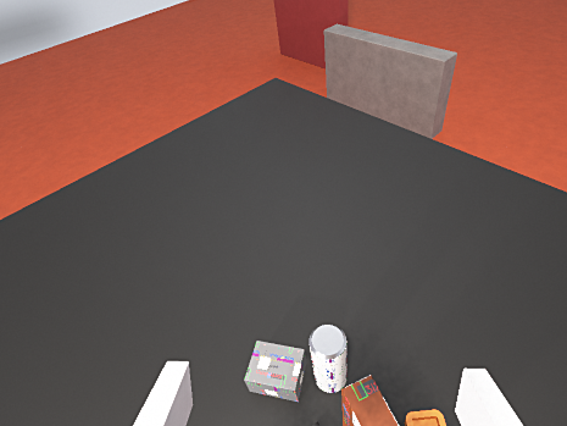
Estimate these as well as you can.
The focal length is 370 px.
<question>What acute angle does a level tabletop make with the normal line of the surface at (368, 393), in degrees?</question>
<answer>90</answer>
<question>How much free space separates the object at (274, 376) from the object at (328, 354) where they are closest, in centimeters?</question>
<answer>2</answer>
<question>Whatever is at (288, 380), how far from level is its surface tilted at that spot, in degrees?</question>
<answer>0</answer>
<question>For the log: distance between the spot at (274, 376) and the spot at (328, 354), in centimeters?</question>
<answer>12</answer>
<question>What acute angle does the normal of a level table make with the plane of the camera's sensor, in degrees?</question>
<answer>45</answer>
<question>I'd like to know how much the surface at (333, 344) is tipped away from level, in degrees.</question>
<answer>1</answer>
